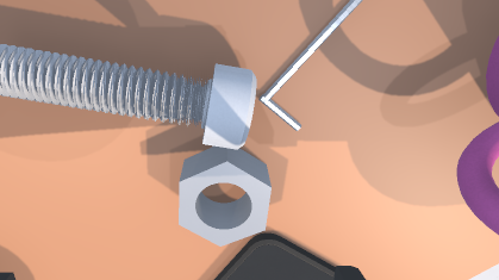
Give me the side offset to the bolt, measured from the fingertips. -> left by 2.1 cm
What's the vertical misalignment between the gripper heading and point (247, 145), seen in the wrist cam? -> up by 1.1 cm
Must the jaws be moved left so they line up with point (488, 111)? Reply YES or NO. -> NO
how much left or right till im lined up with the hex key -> right by 5.0 cm
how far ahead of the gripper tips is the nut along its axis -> 5.6 cm
